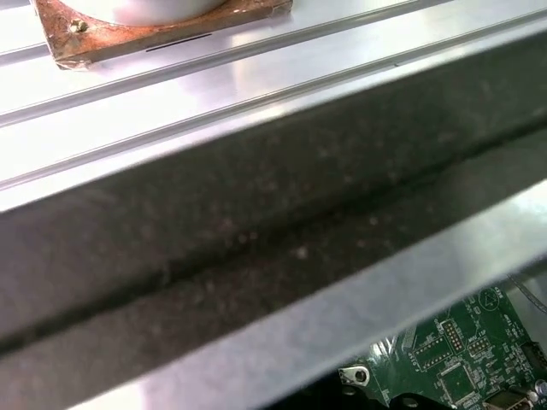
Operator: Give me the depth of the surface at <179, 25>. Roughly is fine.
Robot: Around 22cm.
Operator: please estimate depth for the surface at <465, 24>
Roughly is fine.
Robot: Around 25cm.
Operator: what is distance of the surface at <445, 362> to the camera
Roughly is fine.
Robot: Around 17cm.
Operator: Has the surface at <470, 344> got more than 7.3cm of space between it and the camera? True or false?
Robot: True.
